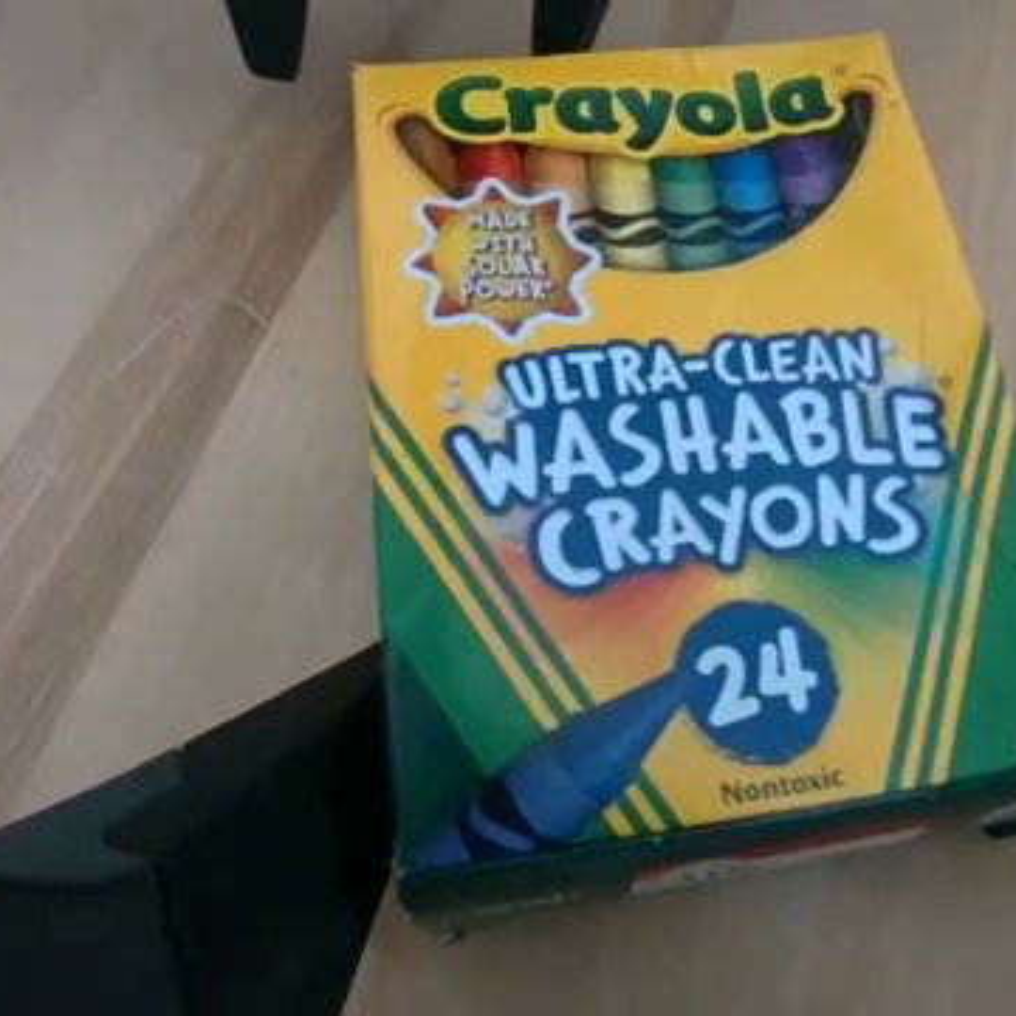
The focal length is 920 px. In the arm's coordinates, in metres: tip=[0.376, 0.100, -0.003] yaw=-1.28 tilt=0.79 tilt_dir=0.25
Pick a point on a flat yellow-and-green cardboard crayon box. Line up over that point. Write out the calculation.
Flat yellow-and-green cardboard crayon box: pixel (709, 464)
Going straight down, the gripper lands at: (732, 667)
Gap right in the picture ~ -0.005 m
Gap up in the picture ~ 0.016 m
Picture right, in the arm's axes = (cos(yaw), sin(yaw)) = (cos(-1.28), sin(-1.28)) = (0.287, -0.958)
Picture up, in the arm's axes = (-sin(yaw), cos(yaw)) = (0.958, 0.287)
Move = gap right * picture right + gap up * picture up = -0.005 * (0.287, -0.958) + 0.016 * (0.958, 0.287) = (0.014, 0.009) m
Target = tip + move = (0.376, 0.100) + (0.014, 0.009) = (0.390, 0.109) m
Length of the move = sqrt(0.014**2 + 0.009**2) = 0.017 m
Lined up to begin with (within 0.02 m)? 0.017 < 0.02, so yes
